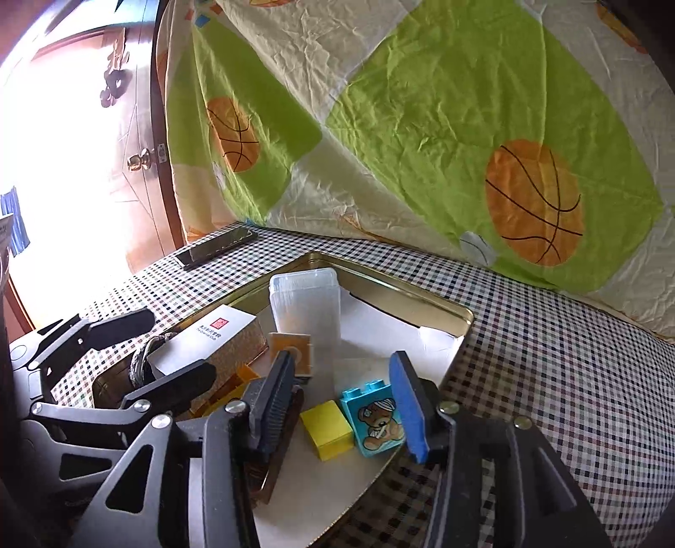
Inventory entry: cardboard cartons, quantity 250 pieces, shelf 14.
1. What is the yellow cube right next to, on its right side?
The yellow cube is next to a blue toy brick with a bear picture on it.
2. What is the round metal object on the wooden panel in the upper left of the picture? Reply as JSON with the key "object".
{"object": "door knob"}
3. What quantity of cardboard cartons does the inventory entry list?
250 pieces
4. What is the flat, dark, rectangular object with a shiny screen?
It is a mobile phone.
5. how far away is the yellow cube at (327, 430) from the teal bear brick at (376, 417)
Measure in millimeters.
31 millimetres
